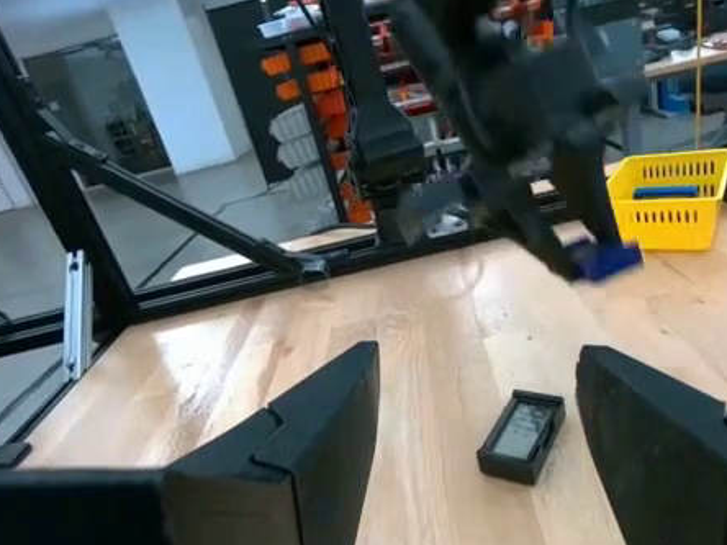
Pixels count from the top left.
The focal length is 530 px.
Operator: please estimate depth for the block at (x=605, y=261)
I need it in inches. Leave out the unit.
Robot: 13
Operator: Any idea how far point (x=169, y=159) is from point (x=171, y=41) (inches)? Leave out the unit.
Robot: 41
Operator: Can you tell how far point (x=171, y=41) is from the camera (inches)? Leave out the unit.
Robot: 191
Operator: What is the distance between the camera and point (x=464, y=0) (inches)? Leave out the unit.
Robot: 11
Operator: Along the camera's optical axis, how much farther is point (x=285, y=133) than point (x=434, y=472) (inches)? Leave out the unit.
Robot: 91
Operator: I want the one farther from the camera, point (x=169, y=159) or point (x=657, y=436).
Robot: point (x=169, y=159)
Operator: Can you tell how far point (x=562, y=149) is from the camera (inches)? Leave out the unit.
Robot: 12
